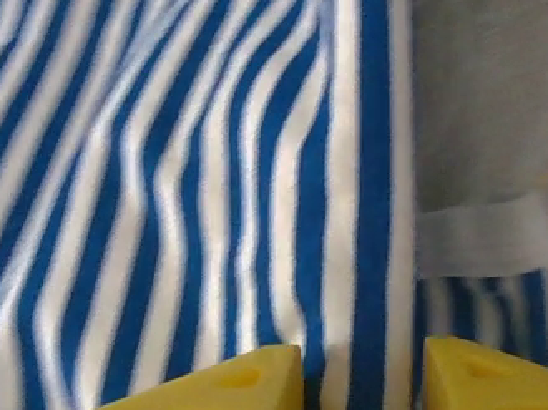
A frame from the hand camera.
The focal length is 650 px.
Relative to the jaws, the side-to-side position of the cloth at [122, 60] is 6.3 centimeters left.
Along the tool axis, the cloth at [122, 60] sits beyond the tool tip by 9.5 centimeters.
